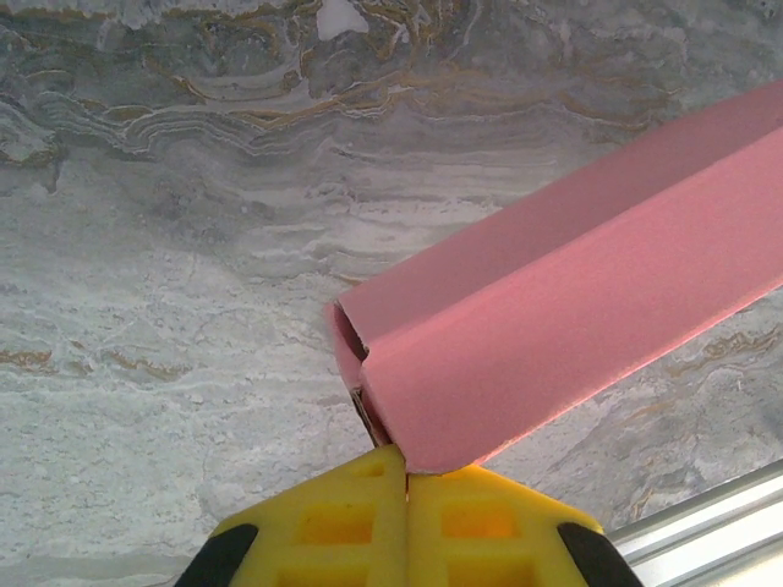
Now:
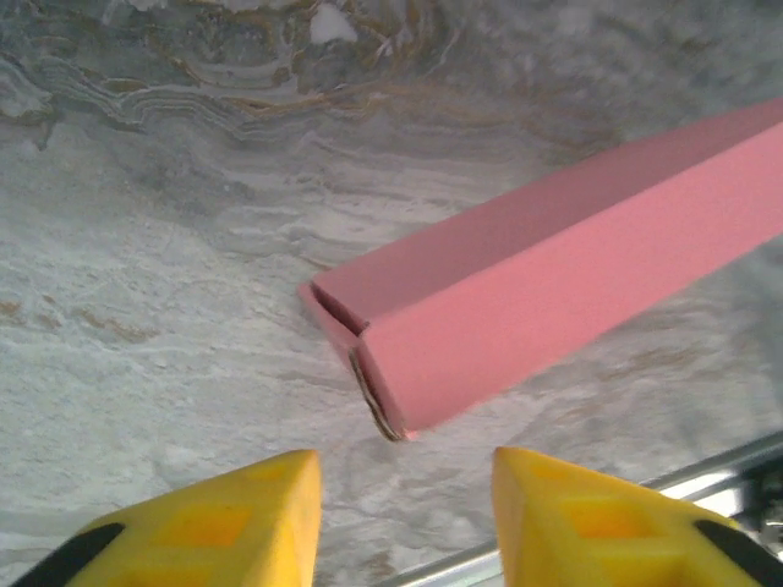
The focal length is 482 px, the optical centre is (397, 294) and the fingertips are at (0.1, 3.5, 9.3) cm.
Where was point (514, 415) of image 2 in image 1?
[577, 421]
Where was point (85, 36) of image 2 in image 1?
[80, 65]
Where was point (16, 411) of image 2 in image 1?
[60, 459]
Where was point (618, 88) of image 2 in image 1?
[672, 45]
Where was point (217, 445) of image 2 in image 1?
[262, 478]
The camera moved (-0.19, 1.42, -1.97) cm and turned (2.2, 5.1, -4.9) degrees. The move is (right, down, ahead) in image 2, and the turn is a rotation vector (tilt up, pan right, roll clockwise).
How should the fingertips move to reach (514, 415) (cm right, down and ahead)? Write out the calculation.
Same point in image 1: (577, 421)
Lens distortion: small
With the camera's turn undone = (577, 421) rotated by (-2.2, -5.1, 4.9) degrees = (519, 450)
Shift in y = 450 - 415 = 35 px
Pixels from centre = 450 - 294 = 156 px
Depth = (focal length · move down - pixels from centre · move ahead) / shift = (482 · 1.42 - 156 · (-1.97)) / 35 = (684.44 - (-307.32)) / 35 = 991.76 / 35 = 28.3 cm
Right of the camera = (x - centre x) · depth / focal length = (514 - 397) · 28.3 / 482 = 6.9 cm
Down from the camera = (y - centre y) · depth / focal length = (415 - 294) · 28.3 / 482 = 7.1 cm
From the fingertips = (right, down, depth) - fingertips = (6.9, 7.1, 28.3) - (0.1, 3.5, 9.3) = (6.8, 3.6, 19.0) cm
Would closing now pinch that exact spot? no
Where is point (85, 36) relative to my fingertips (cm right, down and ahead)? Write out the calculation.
Same point in image 1: (80, 65)
Lens distortion: small
With the camera's turn undone = (80, 65) rotated by (-2.2, -5.1, 4.9) degrees = (43, 45)
Shift in x = 43 - 85 = -42 px
Pixels from centre = 43 - 397 = -354 px
Depth = (focal length · move right - pixels from centre · move ahead) / shift = (482 · (-0.19) - (-354) · (-1.97)) / (-42) = (-91.58 - 697.38) / (-42) = -788.96 / (-42) = 18.8 cm
Right of the camera ≈ -12.4 cm
Down from the camera ≈ -10.2 cm
From the fingertips = (right, down, depth) - fingertips = (-12.4, -10.2, 18.8) - (0.1, 3.5, 9.3) = (-12.5, -13.7, 9.5) cm
Would closing now pinch that exact spot? no
